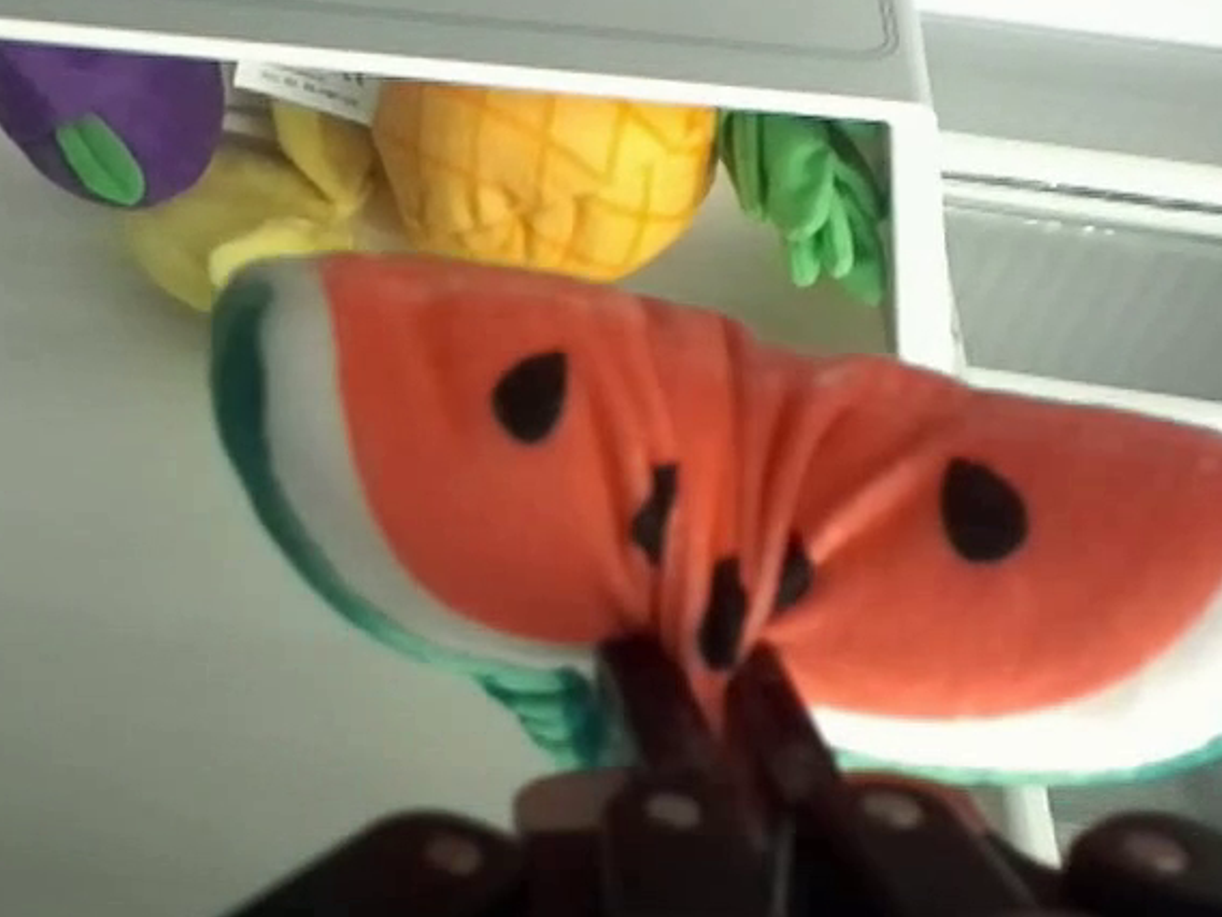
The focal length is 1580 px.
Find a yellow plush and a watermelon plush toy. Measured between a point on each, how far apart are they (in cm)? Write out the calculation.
Yellow plush: at (541, 179), depth ≈ 41.2 cm
Watermelon plush toy: at (1046, 582), depth ≈ 15.5 cm
Difference in the image plane ≈ 10.2 cm
Depth difference = 41.2 - 15.5 = 25.7 cm
Distance = √(difference in the image plane² + depth difference²) = √(10.2² + 25.7²) = 27.7 cm
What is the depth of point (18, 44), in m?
0.429
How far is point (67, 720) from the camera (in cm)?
46.6
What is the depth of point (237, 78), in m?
0.459
